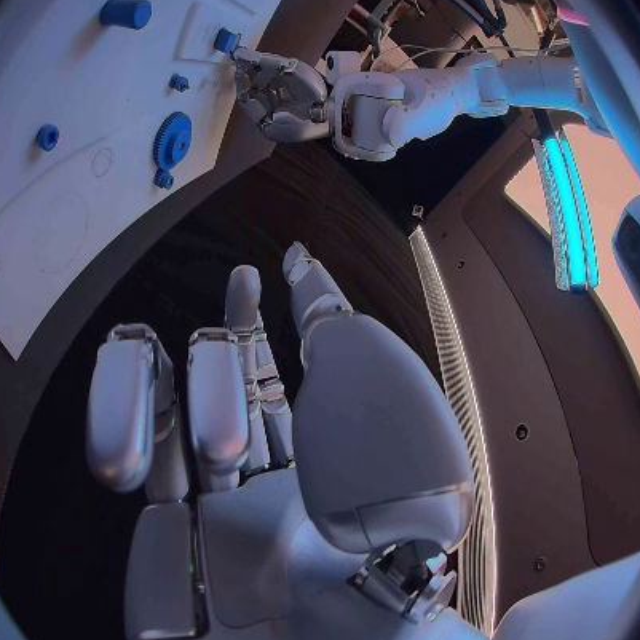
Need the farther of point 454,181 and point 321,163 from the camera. point 454,181
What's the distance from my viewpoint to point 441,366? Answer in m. 1.56
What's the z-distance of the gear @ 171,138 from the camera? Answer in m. 0.18
